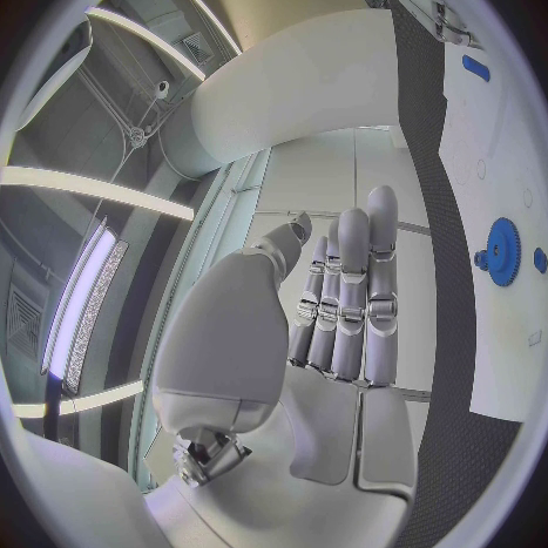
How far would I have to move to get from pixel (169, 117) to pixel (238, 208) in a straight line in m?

around 1.33 m

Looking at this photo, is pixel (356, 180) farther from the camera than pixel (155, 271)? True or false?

false

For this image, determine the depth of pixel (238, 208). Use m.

around 1.93 m

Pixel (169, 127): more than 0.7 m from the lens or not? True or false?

true

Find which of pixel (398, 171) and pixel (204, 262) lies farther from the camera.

pixel (204, 262)

